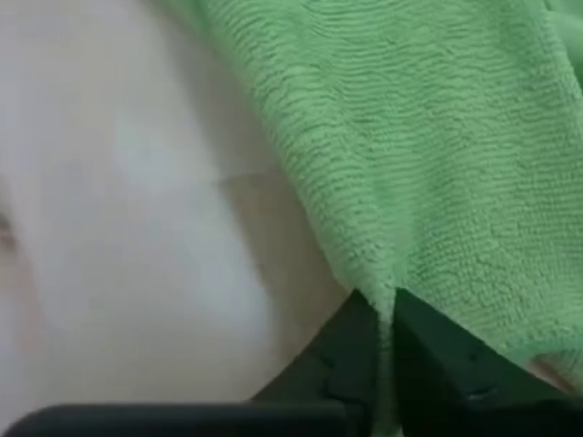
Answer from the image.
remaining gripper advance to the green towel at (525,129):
43 mm
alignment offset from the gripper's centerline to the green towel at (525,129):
47 mm right, then 35 mm up
